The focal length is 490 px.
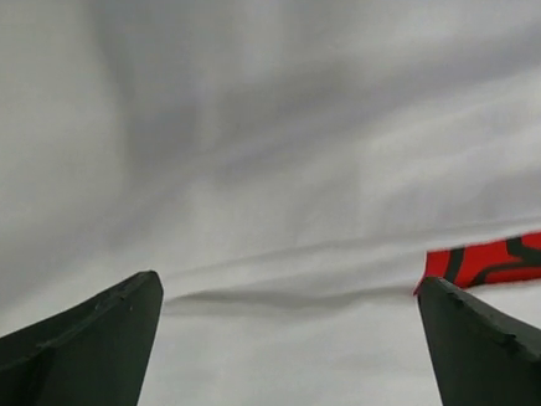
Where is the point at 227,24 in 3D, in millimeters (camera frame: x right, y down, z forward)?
(-14, -58, 160)

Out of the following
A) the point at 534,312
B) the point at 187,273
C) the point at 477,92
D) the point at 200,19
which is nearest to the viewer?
the point at 200,19

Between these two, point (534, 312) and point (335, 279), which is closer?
point (335, 279)

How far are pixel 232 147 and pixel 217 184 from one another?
0.016m

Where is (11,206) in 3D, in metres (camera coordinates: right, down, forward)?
(-0.095, 0.002, 0.181)

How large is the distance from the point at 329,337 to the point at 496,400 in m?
0.143

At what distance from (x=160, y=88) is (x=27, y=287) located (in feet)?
0.330

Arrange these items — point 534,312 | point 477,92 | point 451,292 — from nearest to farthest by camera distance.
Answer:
point 451,292 → point 477,92 → point 534,312

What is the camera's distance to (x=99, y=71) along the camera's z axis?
6.40 inches

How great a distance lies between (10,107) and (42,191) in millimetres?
32

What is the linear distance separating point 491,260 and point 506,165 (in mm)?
49

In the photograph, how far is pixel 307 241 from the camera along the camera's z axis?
204 millimetres

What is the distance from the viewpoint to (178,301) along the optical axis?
0.211 meters

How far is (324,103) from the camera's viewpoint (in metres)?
0.176

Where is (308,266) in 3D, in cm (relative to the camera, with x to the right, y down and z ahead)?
(1.7, 2.8, 21.0)

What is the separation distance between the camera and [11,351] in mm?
86

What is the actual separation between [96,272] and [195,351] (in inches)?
2.42

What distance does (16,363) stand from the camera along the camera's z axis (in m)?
0.080

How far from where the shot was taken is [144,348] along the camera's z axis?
137 mm

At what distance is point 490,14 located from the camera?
167 millimetres

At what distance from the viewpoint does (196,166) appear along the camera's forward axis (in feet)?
0.596

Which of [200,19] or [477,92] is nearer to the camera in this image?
[200,19]

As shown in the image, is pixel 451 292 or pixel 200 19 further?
pixel 200 19
